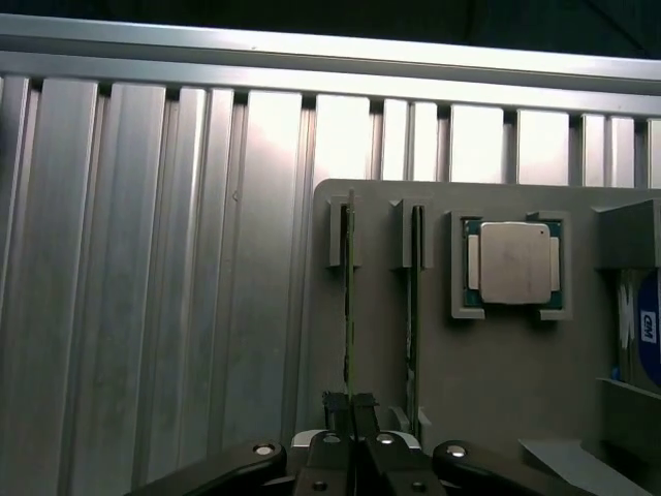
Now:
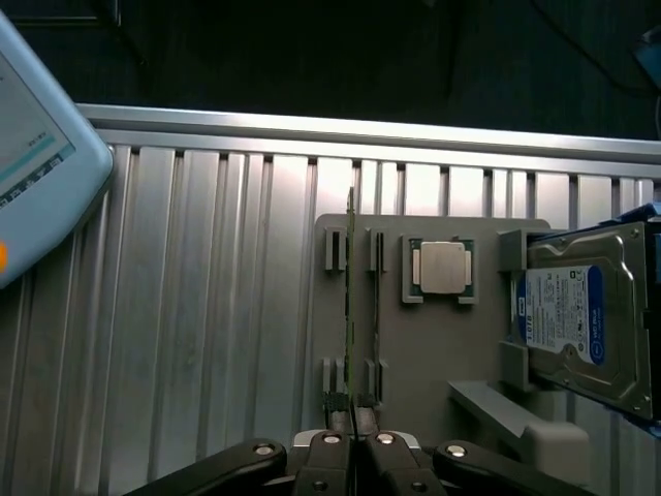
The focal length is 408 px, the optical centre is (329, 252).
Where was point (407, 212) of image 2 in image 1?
[453, 178]
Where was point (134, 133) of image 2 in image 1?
[35, 57]
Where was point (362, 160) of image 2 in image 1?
[384, 99]
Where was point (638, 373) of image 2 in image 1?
out of view
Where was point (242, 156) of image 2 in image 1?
[201, 92]
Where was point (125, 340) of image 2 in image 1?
[16, 377]
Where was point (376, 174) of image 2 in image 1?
[406, 120]
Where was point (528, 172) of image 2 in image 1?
[636, 118]
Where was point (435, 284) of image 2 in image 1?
[503, 290]
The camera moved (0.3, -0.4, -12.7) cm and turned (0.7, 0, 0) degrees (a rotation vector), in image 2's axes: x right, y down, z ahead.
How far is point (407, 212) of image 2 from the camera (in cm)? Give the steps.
Match in image 1: (453, 178)
Lens distortion: small
With the camera's turn undone = (453, 178) rotated by (-0.7, 0, 0) degrees = (453, 183)
Parallax in x = 453 - 407 = 46 px
Pixels from centre = 453 - 329 = 124 px
Depth = (focal length * move right - pixels from centre * move ahead) / parallax = (408 * 0.3 - 124 * (-12.7)) / 46 = (122.4 - (-1574.8)) / 46 = 1697.2 / 46 = 36.9 cm
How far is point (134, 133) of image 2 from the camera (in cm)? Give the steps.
Match in image 1: (35, 57)
Lens distortion: small
With the camera's turn undone = (35, 57) rotated by (-0.7, 0, 0) degrees = (37, 63)
Parallax in x = 37 - 134 = -97 px
Pixels from centre = 37 - 329 = -292 px
Depth = (focal length * move right - pixels from centre * move ahead) / parallax = (408 * 0.3 - (-292) * (-12.7)) / (-97) = (122.4 - 3708.4) / (-97) = -3586 / (-97) = 37.0 cm
